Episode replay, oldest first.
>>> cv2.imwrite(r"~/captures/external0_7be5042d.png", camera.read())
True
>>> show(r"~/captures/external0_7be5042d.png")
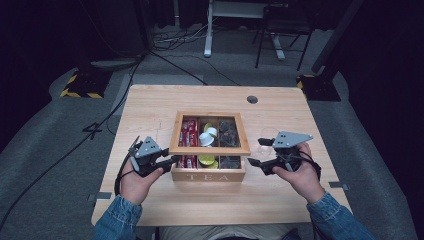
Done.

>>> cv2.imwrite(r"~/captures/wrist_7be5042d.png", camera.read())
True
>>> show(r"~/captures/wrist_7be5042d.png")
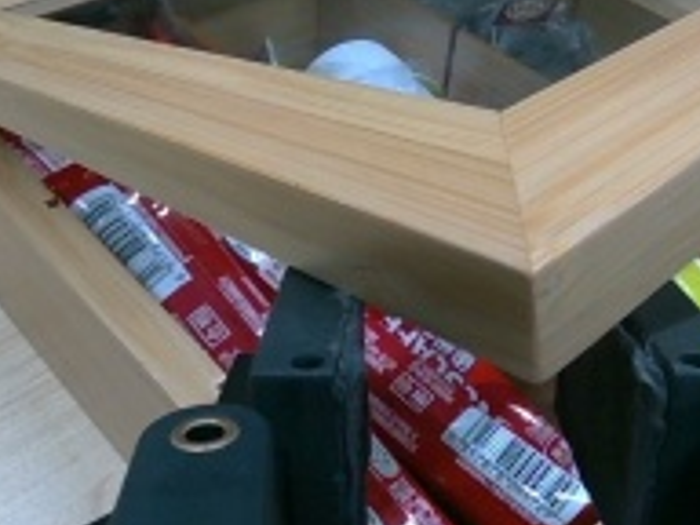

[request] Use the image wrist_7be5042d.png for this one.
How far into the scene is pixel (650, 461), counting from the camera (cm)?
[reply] 7.6 cm.
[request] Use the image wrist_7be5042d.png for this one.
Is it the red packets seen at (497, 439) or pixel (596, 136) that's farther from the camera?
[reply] The red packets seen at (497, 439).
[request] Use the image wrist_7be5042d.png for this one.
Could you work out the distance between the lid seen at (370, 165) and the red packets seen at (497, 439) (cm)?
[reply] 10.2 cm.
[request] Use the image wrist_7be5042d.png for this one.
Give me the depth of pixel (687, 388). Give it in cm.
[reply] 7.2 cm.
